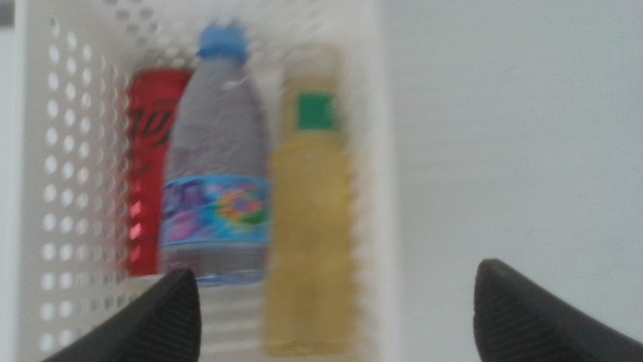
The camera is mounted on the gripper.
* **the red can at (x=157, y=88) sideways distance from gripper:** Left: 12 cm
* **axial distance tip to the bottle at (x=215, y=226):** 13 cm
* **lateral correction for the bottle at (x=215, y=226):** Left: 6 cm
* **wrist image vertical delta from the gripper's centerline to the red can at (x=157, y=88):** Up: 1 cm
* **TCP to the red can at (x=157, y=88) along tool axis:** 23 cm
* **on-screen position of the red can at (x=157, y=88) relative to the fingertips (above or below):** Above
